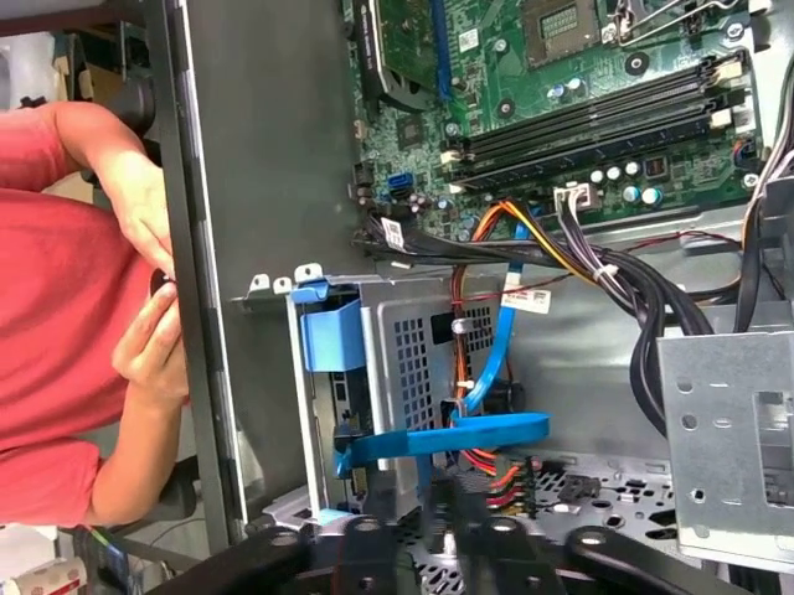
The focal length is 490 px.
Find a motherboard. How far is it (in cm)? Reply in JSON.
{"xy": [613, 102], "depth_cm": 26.3}
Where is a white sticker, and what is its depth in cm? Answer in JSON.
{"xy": [467, 40], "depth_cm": 31.9}
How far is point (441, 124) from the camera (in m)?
0.335
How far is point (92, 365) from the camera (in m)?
0.683
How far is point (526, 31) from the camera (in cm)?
29.5
